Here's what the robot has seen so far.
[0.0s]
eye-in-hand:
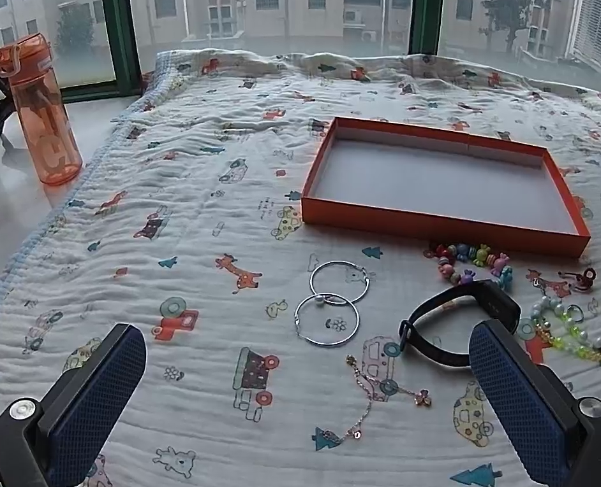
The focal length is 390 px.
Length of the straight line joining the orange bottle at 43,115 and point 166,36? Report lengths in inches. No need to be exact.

Roughly 15 inches in a straight line.

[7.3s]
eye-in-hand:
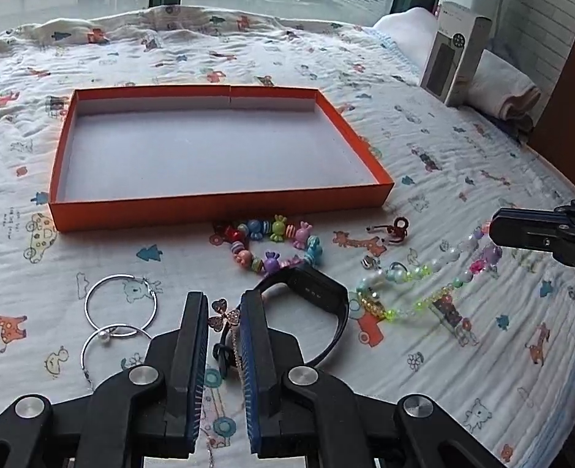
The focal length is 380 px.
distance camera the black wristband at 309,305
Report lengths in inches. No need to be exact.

Depth: 11 inches.

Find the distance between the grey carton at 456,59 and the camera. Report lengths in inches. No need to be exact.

It's 22 inches away.

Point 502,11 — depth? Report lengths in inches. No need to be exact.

Depth: 37 inches.

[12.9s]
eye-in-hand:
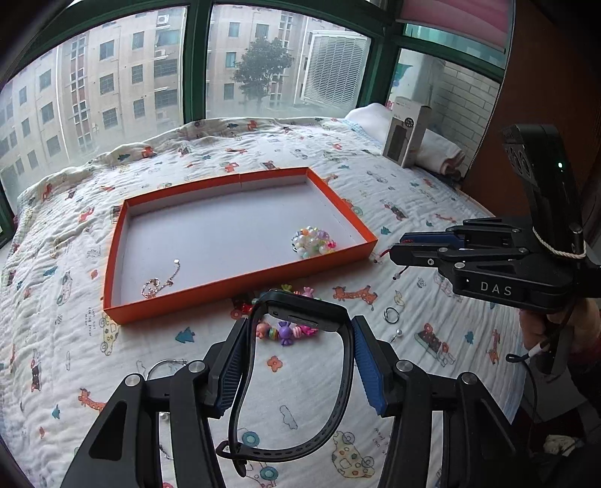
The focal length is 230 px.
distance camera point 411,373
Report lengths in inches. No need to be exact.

Roughly 3 inches from the viewpoint.

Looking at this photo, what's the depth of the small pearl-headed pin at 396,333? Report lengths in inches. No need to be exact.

8 inches.

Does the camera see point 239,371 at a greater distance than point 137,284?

No

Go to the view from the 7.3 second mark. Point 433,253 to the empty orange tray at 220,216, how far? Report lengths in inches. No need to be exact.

Roughly 8 inches.

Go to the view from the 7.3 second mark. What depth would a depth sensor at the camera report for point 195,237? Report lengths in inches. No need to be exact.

Maybe 11 inches.

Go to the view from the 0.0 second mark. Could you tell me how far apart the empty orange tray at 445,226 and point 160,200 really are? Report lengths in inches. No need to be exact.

My estimate is 12 inches.

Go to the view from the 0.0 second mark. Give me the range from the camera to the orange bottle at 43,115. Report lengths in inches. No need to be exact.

That's 17 inches.

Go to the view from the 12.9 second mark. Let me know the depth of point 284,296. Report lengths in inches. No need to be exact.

Its depth is about 5 inches.

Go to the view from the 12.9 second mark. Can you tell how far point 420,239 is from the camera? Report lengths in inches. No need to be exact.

Roughly 7 inches from the viewpoint.

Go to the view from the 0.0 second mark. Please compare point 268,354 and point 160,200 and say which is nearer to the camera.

Point 268,354 sits closer.

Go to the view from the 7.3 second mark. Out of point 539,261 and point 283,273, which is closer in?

Going with point 283,273.

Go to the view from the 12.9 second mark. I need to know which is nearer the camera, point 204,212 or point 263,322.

Should be point 263,322.

